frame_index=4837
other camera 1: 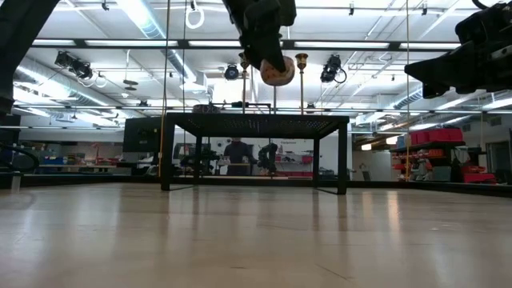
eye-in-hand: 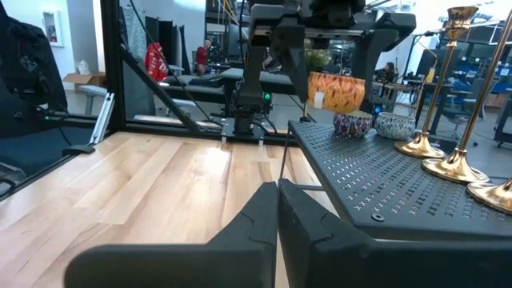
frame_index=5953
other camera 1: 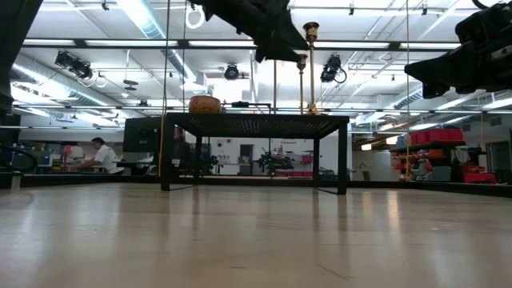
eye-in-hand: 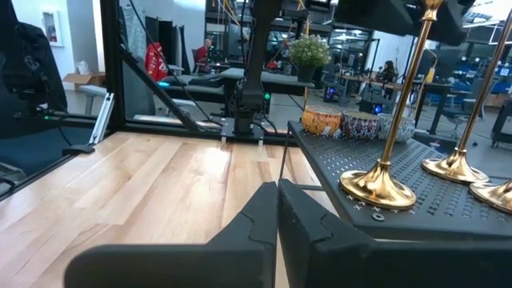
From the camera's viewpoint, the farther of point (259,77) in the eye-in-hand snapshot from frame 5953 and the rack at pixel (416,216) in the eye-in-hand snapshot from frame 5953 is point (259,77) in the eye-in-hand snapshot from frame 5953.
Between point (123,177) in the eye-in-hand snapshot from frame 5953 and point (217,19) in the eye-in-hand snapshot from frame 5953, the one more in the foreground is point (123,177) in the eye-in-hand snapshot from frame 5953.
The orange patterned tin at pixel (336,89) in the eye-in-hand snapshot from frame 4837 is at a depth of 10 in.
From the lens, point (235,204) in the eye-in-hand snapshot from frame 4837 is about 18 in away.
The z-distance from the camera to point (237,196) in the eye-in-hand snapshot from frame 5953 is 19 in.
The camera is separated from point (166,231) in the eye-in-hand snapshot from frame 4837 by 14 in.
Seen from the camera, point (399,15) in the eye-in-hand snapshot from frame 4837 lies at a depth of 11 in.
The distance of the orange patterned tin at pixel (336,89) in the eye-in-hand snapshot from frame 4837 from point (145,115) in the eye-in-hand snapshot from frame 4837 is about 29 in.
